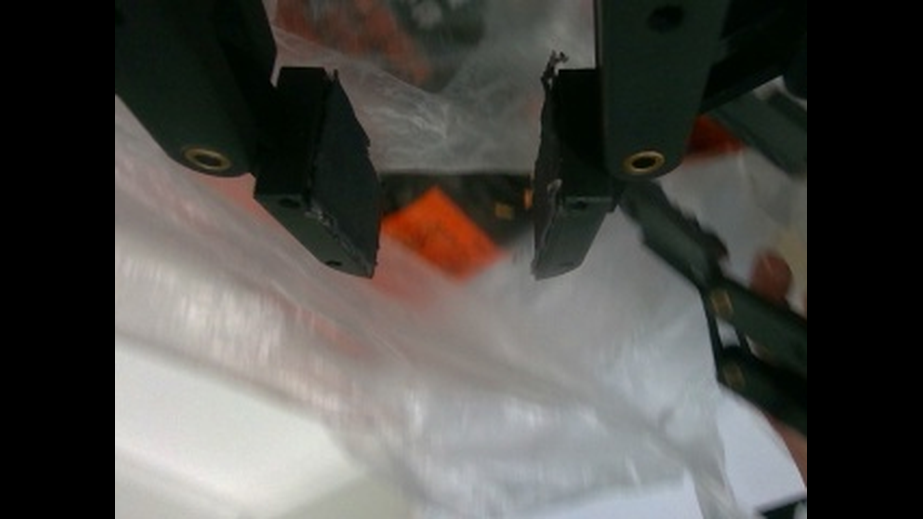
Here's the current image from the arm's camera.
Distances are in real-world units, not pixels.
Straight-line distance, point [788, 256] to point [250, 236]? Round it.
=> 28 cm
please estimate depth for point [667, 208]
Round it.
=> 13 cm
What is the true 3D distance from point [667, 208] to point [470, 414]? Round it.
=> 22 cm
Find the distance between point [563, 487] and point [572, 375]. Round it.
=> 14 cm
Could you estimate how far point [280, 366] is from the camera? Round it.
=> 28 cm
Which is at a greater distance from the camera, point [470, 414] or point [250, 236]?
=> Point [470, 414]
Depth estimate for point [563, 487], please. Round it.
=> 37 cm
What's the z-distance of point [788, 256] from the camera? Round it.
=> 24 cm
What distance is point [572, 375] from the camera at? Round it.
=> 29 cm
